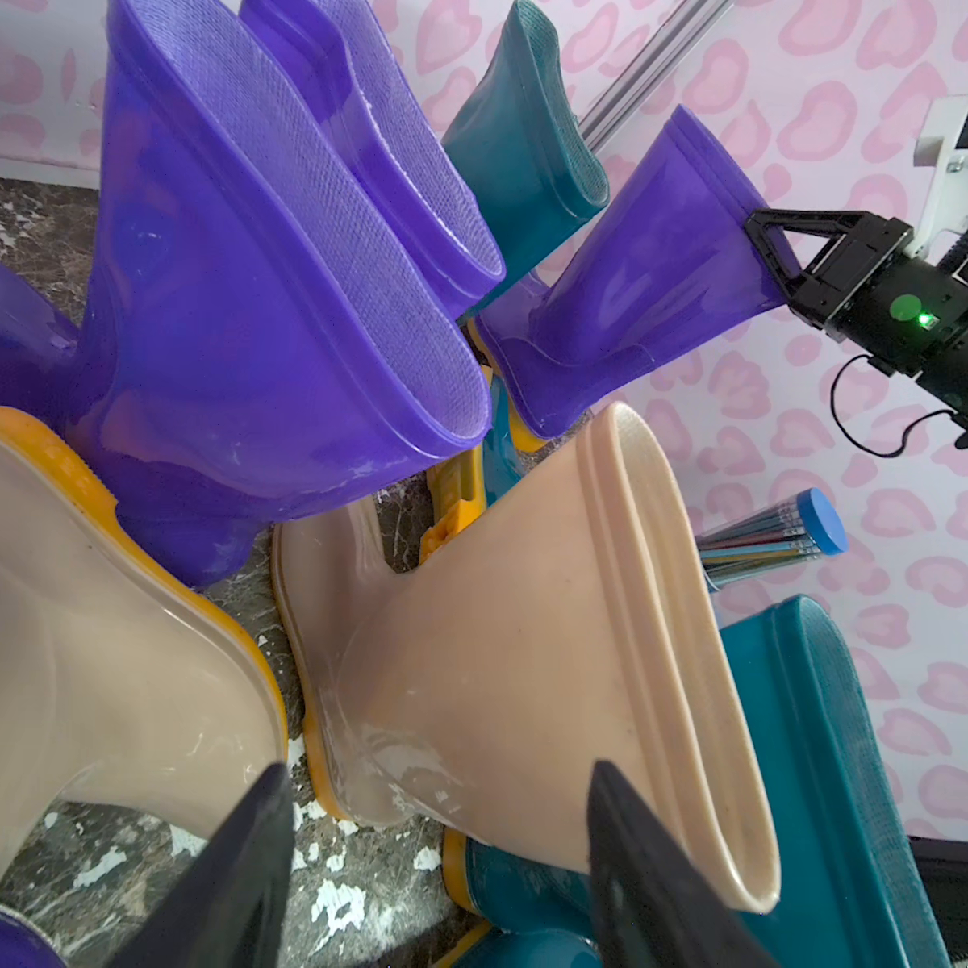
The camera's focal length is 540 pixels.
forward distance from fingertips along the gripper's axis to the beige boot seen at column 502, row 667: 109 mm
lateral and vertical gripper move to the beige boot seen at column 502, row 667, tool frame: right by 27 mm and down by 80 mm
